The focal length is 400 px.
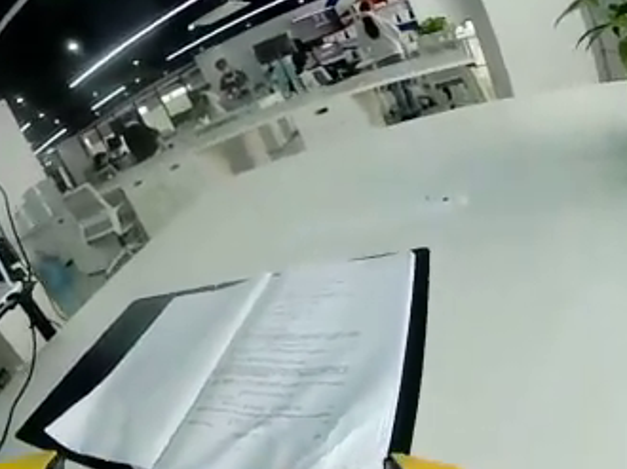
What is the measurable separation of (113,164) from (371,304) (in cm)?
491.5

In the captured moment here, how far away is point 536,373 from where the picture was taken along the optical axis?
251mm

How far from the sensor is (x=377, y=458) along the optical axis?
0.746 ft

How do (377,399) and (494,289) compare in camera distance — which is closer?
(377,399)

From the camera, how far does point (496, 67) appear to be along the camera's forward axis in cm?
250.8

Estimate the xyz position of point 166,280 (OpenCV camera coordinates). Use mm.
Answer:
(-259, 79, 673)

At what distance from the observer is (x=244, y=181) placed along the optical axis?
1158 mm

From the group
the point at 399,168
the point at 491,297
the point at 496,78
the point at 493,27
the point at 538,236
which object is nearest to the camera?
the point at 491,297

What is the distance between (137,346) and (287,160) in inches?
31.57

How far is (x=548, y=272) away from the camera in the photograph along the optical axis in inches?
13.44

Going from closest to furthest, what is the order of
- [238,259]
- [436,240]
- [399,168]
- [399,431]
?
[399,431], [436,240], [238,259], [399,168]

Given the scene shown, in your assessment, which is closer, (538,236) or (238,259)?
(538,236)

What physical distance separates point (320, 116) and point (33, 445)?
237.5 centimetres

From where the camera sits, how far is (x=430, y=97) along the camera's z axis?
416.5 cm

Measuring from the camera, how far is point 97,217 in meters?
3.083

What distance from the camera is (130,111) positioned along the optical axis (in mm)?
4719

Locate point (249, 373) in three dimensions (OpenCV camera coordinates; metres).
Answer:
(-0.056, 0.127, 0.349)

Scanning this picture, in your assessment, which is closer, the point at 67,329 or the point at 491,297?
the point at 491,297

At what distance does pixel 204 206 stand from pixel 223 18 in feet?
17.021

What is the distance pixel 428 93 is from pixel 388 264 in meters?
4.212

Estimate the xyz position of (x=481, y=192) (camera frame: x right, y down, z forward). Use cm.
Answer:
(24.3, -6.4, 54.0)

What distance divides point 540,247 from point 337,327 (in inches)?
9.25

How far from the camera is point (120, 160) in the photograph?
452.7 cm
